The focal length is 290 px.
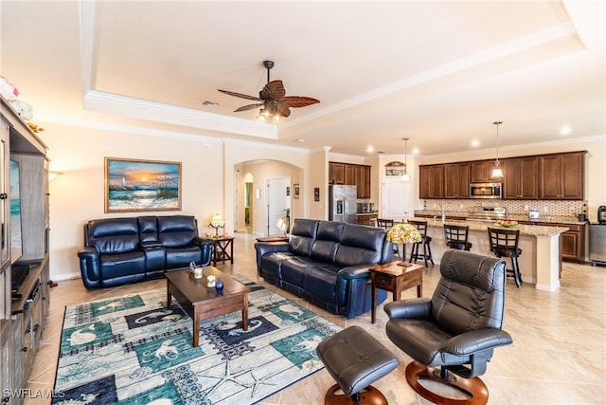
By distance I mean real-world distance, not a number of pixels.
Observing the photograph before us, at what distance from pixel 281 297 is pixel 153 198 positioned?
337 cm

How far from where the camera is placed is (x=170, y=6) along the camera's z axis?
235 centimetres

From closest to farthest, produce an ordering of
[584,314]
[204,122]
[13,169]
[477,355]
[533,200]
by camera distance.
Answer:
[477,355] < [13,169] < [584,314] < [204,122] < [533,200]

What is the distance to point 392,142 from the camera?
6.64m

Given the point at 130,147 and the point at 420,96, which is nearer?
the point at 420,96

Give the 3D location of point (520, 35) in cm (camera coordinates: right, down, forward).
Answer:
(203, -156, 272)

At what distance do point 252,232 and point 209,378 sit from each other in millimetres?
8283

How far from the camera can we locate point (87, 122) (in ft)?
16.3

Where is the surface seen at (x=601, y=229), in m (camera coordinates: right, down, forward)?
(5.82, 0.52, 5.66)

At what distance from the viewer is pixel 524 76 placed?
2.97 meters

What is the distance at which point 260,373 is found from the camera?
2.35m

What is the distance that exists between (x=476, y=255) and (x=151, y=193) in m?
5.46

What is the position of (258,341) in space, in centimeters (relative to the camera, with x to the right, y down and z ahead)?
(-44, 135, 283)

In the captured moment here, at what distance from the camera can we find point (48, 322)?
320 cm

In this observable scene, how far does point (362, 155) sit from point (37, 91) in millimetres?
7121

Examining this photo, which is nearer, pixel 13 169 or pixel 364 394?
pixel 364 394

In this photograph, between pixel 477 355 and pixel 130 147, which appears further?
pixel 130 147

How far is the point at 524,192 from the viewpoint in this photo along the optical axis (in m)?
6.82

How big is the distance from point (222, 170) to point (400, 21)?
15.5 feet

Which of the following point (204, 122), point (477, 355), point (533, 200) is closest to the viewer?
point (477, 355)

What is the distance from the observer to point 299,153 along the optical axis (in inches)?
298

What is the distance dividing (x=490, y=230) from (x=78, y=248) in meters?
6.88

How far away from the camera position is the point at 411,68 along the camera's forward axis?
136 inches
